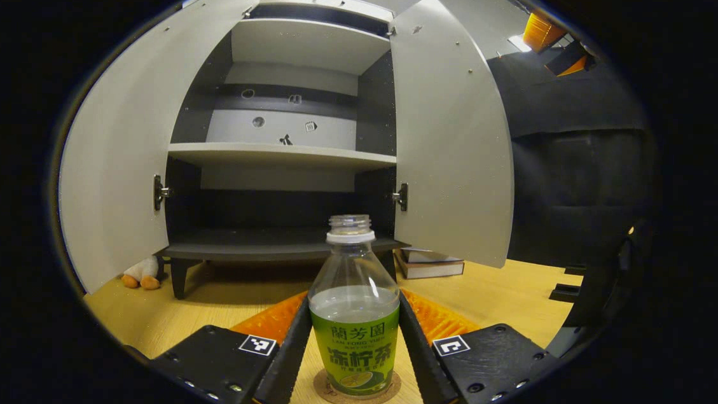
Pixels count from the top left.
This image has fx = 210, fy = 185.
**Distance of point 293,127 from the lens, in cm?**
Depth: 58.4cm.

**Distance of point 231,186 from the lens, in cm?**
Depth: 51.2cm.

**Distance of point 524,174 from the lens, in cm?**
Depth: 86.2cm.

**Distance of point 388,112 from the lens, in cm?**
Depth: 47.2cm.

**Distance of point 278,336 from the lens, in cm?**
Depth: 7.9cm.

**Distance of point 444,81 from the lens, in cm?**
Depth: 28.9cm.

